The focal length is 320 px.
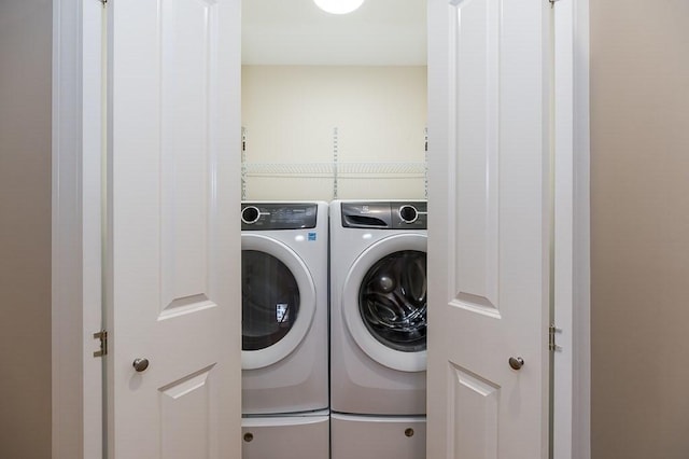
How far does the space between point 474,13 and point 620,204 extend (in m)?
0.67

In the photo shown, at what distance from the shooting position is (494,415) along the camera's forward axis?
0.91 metres

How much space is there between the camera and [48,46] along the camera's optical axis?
76cm

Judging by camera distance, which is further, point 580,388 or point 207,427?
point 207,427

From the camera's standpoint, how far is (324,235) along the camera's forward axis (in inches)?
58.0

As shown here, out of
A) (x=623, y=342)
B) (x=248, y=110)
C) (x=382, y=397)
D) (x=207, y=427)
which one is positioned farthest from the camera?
(x=248, y=110)

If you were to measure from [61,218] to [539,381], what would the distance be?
3.93 ft

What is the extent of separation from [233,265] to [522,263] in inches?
33.5

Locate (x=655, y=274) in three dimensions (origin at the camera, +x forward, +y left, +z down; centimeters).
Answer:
(75, -72, 10)

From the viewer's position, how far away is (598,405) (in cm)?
76

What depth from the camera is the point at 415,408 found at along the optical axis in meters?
1.42

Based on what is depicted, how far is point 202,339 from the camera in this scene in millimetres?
959

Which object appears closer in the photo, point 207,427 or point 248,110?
point 207,427

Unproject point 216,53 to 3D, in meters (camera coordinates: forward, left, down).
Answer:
(1.00, 0.40, -0.55)

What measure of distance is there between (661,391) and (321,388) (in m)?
1.14

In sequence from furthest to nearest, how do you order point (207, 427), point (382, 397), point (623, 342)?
point (382, 397), point (207, 427), point (623, 342)

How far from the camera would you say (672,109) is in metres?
0.74

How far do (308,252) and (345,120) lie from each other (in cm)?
108

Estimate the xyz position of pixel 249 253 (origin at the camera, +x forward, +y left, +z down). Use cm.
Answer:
(151, 45, 11)

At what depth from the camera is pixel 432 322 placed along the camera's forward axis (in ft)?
3.68

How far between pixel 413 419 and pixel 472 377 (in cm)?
59

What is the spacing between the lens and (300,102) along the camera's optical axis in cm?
212
